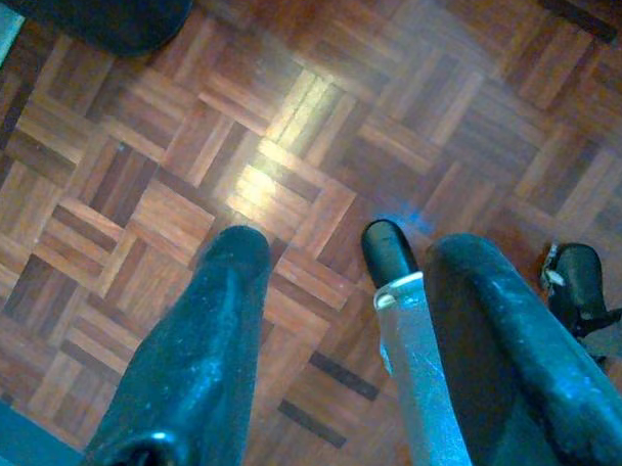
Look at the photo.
- Do you have the parquet floor in sight? Answer yes or no.
- yes
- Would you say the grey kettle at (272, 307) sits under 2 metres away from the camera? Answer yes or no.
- not in frame
